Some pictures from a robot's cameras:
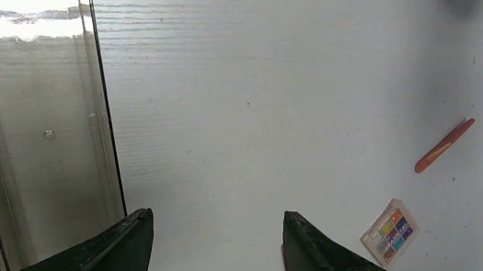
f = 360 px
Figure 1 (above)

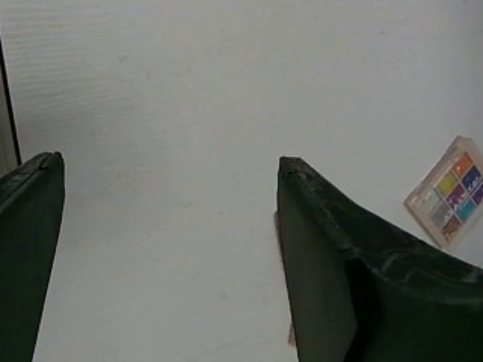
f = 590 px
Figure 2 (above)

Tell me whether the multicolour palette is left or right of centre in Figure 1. right
